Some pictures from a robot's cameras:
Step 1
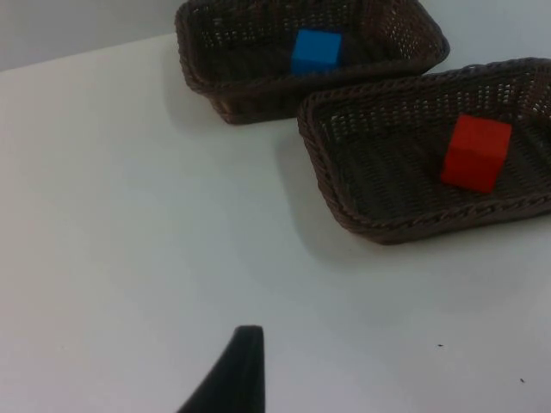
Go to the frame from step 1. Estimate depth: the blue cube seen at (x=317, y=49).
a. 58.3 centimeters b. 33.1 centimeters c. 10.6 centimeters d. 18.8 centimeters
a. 58.3 centimeters
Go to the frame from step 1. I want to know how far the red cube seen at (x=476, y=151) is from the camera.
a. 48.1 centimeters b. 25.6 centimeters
a. 48.1 centimeters
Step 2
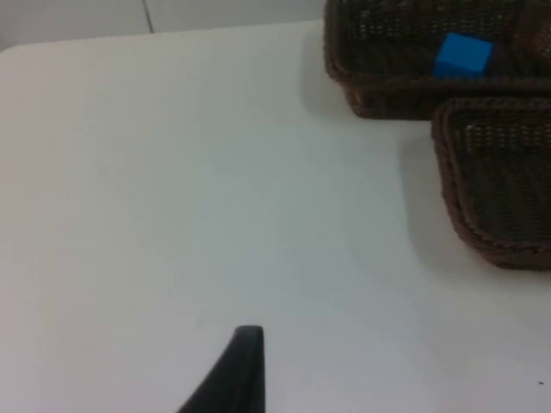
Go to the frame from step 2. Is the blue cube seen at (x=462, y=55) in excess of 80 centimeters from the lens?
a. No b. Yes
a. No
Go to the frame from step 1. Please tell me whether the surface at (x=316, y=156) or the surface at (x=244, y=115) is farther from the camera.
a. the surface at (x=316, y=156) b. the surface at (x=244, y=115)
b. the surface at (x=244, y=115)
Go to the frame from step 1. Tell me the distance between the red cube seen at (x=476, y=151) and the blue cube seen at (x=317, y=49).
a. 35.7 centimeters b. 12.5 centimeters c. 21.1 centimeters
c. 21.1 centimeters
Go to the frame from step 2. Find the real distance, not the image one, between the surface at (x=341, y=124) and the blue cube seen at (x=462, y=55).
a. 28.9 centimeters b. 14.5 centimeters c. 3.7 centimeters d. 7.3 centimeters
b. 14.5 centimeters
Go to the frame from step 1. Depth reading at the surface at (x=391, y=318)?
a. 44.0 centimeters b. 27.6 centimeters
a. 44.0 centimeters
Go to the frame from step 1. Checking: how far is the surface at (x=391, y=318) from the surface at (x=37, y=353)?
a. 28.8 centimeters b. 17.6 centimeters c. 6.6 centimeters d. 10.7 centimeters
a. 28.8 centimeters
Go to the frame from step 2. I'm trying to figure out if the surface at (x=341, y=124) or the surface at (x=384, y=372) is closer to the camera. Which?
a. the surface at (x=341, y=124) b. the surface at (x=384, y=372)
b. the surface at (x=384, y=372)
